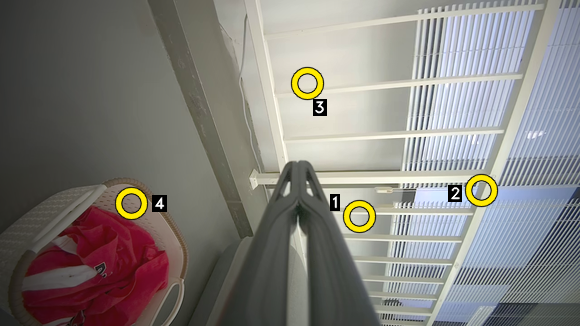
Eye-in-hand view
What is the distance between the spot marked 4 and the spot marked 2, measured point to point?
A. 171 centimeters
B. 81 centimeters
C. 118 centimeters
C
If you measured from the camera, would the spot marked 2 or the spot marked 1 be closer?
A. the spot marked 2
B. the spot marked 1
A
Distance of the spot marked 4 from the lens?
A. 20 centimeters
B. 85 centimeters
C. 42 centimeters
C
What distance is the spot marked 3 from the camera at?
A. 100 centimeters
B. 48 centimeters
A
